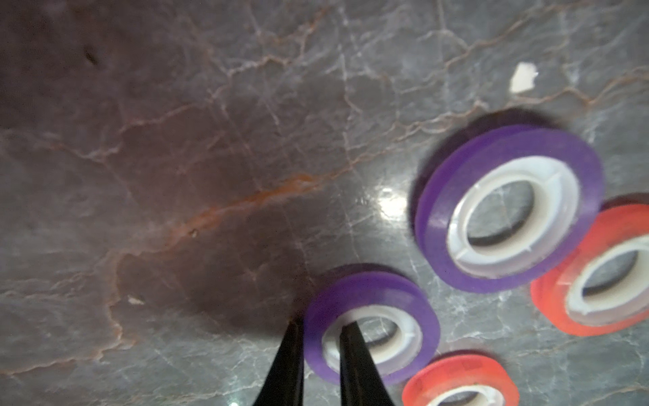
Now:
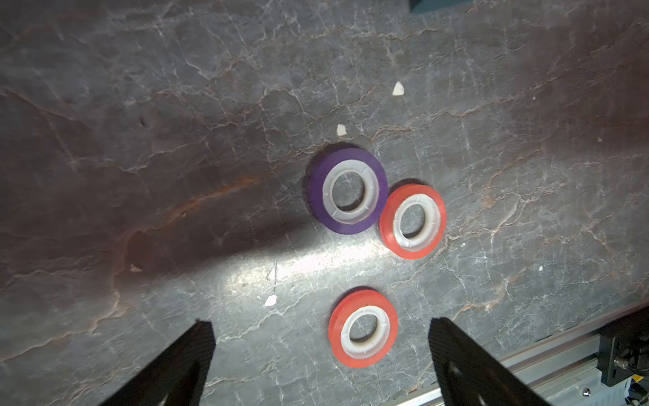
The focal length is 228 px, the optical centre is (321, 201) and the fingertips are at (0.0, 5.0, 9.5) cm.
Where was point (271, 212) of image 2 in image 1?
[340, 239]
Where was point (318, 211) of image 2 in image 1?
[430, 245]
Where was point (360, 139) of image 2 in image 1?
[561, 102]
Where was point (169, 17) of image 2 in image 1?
out of view
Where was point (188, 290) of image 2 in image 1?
[211, 331]
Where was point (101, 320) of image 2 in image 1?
[106, 351]
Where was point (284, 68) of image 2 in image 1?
out of view
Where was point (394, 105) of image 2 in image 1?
out of view
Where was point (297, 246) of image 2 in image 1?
[380, 299]
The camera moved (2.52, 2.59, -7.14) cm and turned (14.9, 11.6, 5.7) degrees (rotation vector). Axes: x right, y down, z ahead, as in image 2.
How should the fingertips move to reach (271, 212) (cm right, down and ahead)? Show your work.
Match in image 1: (340, 239)
Lens distortion: small
With the camera's turn undone = (340, 239) rotated by (-14.9, -11.6, -5.7) degrees = (300, 305)
Disparity in y = 305 - 212 = 93 px
Pixels from centre = 305 - 201 = 104 px
Depth = (focal length × move down - pixels from centre × move ahead) / disparity = (228 × 2.59 - 104 × (-7.14)) / 93 = (590.52 - (-742.56)) / 93 = 1333.08 / 93 = 14.3 cm
Right of the camera = (x - centre x) × depth / focal length = (271 - 321) × 14.3 / 228 = -3.1 cm
Down from the camera = (y - centre y) × depth / focal length = (212 - 201) × 14.3 / 228 = 0.7 cm
From the fingertips = (right, down, depth) - fingertips = (-3.1, 0.7, 14.3) - (0.0, 5.0, 9.5) = (-3.1, -4.3, 4.8) cm
Would the fingertips close on that exact spot? no
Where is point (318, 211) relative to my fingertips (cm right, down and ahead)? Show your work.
Match in image 1: (430, 245)
Lens distortion: small
With the camera's turn undone = (430, 245) rotated by (-14.9, -11.6, -5.7) degrees = (390, 296)
Disparity in y = 296 - 211 = 85 px
Pixels from centre = 296 - 201 = 95 px
Depth = (focal length × move down - pixels from centre × move ahead) / disparity = (228 × 2.59 - 95 × (-7.14)) / 85 = (590.52 - (-678.3)) / 85 = 1268.82 / 85 = 14.9 cm
Right of the camera = (x - centre x) × depth / focal length = (318 - 321) × 14.9 / 228 = -0.2 cm
Down from the camera = (y - centre y) × depth / focal length = (211 - 201) × 14.9 / 228 = 0.7 cm
From the fingertips = (right, down, depth) - fingertips = (-0.2, 0.7, 14.9) - (0.0, 5.0, 9.5) = (-0.2, -4.3, 5.4) cm
Would the fingertips close on that exact spot? no
